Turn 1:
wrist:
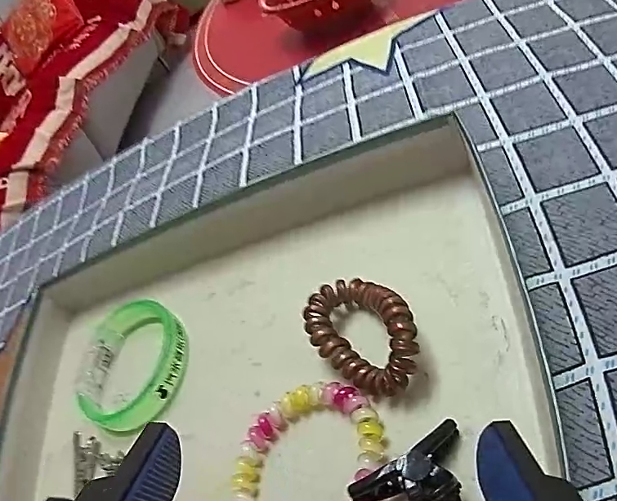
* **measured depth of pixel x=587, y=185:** 198 millimetres
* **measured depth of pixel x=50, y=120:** 1273 millimetres
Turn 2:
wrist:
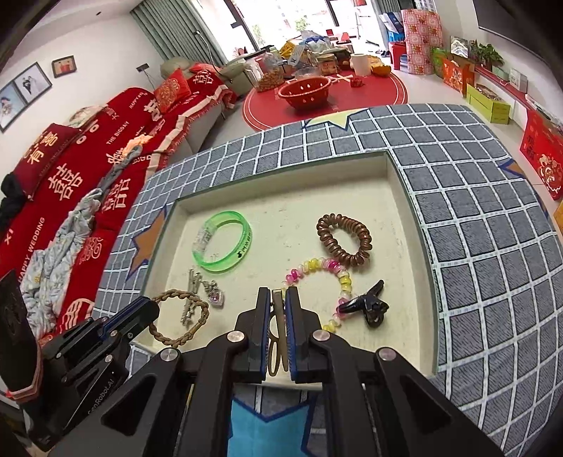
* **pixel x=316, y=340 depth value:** 77 millimetres
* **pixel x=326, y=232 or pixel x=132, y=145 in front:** Pixel x=326, y=232
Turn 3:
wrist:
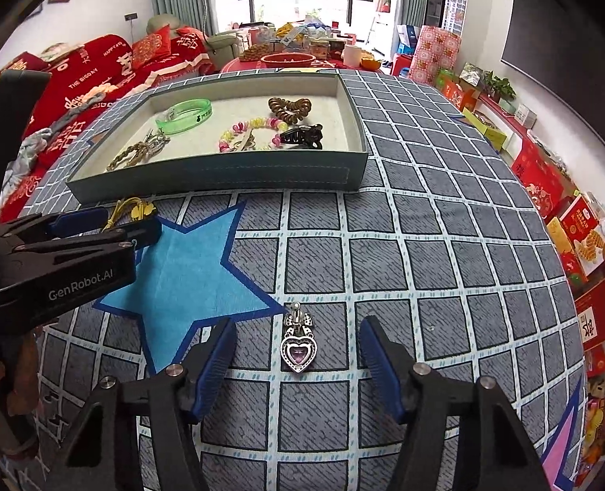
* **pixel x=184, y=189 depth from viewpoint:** 177 millimetres
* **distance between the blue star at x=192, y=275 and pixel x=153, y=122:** 281 millimetres
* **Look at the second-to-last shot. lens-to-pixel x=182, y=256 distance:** 267 millimetres
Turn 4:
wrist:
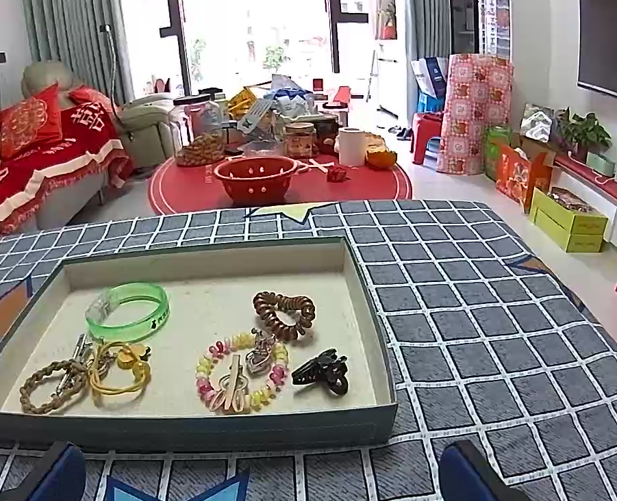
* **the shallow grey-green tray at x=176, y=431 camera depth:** 209 millimetres
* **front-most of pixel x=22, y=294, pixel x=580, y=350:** Pixel x=580, y=350
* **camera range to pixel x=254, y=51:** 4312 millimetres
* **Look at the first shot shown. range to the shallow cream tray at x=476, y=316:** 187 millimetres
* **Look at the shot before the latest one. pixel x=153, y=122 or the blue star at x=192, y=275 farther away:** Pixel x=153, y=122
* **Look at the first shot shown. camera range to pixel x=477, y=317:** 187 millimetres
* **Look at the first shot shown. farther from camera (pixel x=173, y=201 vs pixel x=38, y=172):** Pixel x=38, y=172
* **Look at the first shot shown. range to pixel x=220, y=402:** 218 millimetres
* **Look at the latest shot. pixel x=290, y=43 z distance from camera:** 4330 millimetres
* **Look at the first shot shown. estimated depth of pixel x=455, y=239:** 214 millimetres
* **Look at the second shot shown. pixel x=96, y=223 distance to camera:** 807 millimetres
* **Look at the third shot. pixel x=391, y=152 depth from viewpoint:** 213 millimetres
